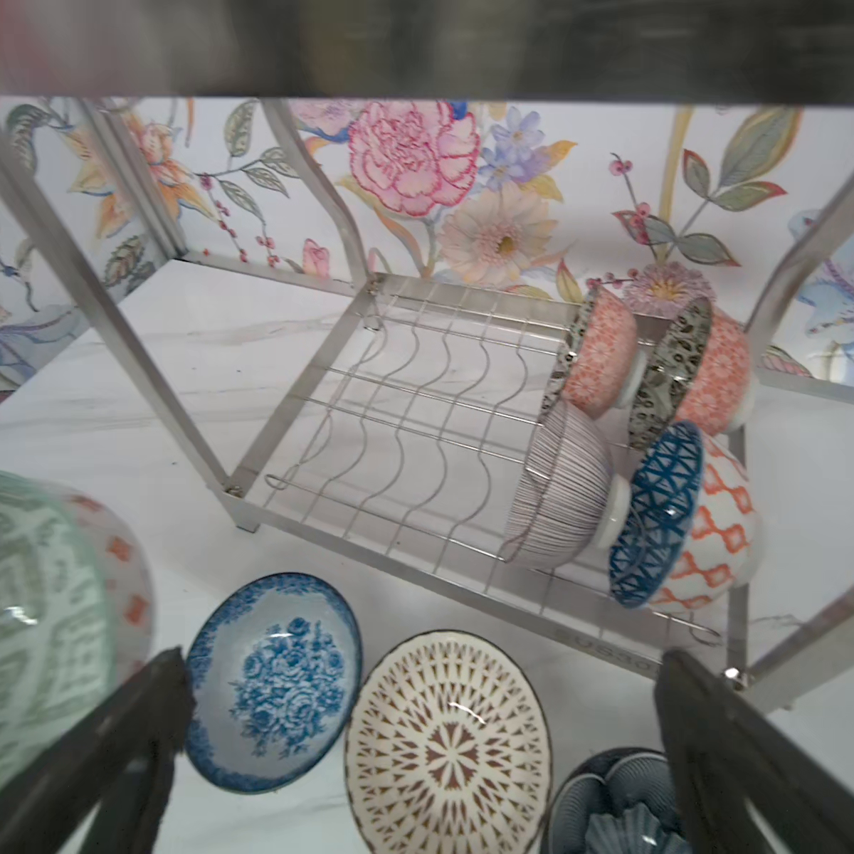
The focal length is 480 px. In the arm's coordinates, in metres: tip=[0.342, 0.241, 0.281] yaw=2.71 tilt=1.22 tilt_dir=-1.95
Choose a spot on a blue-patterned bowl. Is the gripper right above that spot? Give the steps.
Blue-patterned bowl: pixel (670, 511)
Going straight down, the gripper lands at: (467, 808)
Error right in the image ≈ 0.128 m
Error up in the image ≈ 0.113 m
Image right, in the arm's axes = (cos(yaw), sin(yaw)) = (cos(2.71), sin(2.71)) = (-0.908, 0.418)
Image up, in the arm's axes = (-sin(yaw), cos(yaw)) = (-0.418, -0.908)
Move = error right * image right + error up * image up = 0.128 * (-0.908, 0.418) + 0.113 * (-0.418, -0.908) = (-0.163, -0.049) m
Goal = tip + move = (0.342, 0.241) + (-0.163, -0.049) = (0.179, 0.192) m
Distance to move = sqrt((-0.163)^2 + (-0.049)^2) = 0.170 m
Lined up (within 0.02 m)? 0.170 >= 0.02, so no
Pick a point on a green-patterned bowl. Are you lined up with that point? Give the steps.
Green-patterned bowl: pixel (1, 660)
Going straight down, the gripper lands at: (467, 808)
Error right in the image ≈ -0.197 m
Error up in the image ≈ 0.040 m
Image right, in the arm's axes = (cos(yaw), sin(yaw)) = (cos(2.71), sin(2.71)) = (-0.908, 0.418)
Image up, in the arm's axes = (-sin(yaw), cos(yaw)) = (-0.418, -0.908)
Move = error right * image right + error up * image up = -0.197 * (-0.908, 0.418) + 0.040 * (-0.418, -0.908) = (0.162, -0.119) m
Goal = tip + move = (0.342, 0.241) + (0.162, -0.119) = (0.504, 0.122) m
Distance to move = sqrt(0.162^2 + (-0.119)^2) = 0.201 m
Lined up (within 0.02 m)? 0.201 >= 0.02, so no
